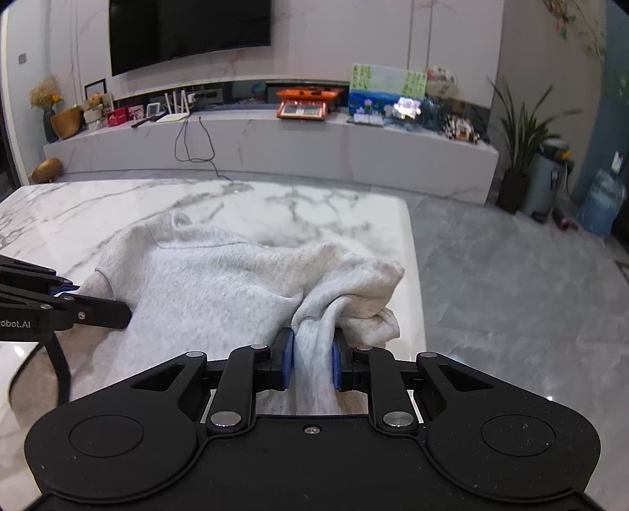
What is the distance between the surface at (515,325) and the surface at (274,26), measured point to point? around 173.6cm
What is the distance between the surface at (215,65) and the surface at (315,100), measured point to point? around 70.9cm
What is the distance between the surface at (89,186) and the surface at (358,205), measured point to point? around 59.0cm
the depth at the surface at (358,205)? around 42.8cm
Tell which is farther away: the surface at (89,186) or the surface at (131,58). the surface at (131,58)
